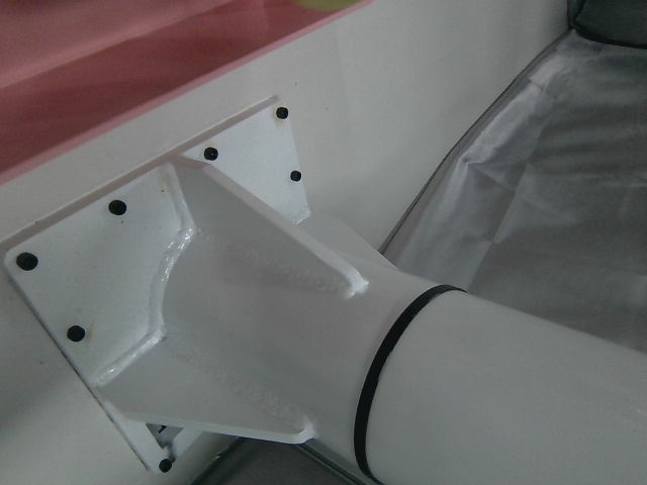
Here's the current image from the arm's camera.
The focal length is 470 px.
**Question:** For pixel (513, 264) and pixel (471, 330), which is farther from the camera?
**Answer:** pixel (513, 264)

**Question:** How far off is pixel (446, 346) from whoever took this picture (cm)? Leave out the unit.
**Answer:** 23.7

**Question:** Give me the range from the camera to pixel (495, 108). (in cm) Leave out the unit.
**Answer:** 82.2

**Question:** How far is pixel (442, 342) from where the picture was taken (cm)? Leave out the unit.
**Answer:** 23.9

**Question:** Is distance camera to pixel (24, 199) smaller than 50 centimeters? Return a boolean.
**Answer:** true

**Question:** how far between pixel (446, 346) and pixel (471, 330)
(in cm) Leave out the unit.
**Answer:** 1.6

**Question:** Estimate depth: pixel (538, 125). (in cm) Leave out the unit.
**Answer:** 82.2

